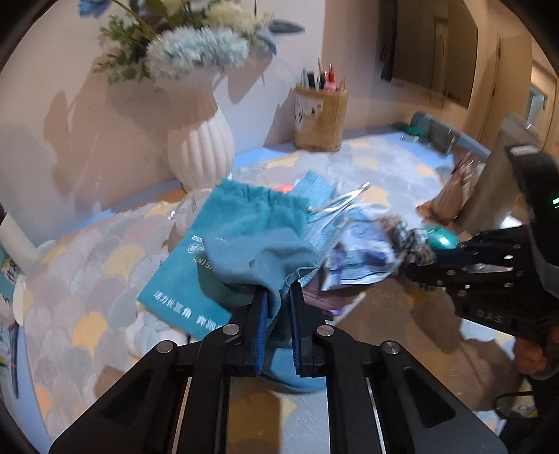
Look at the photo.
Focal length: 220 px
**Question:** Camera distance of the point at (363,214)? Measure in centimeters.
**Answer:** around 16.7 cm

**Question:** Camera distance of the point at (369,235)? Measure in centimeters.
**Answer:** around 15.1 cm

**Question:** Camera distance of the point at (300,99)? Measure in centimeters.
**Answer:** around 30.7 cm

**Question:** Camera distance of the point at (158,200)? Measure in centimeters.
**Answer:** around 26.9 cm

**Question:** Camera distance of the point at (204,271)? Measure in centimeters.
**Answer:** around 13.6 cm

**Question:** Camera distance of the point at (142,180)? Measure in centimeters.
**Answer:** around 28.8 cm

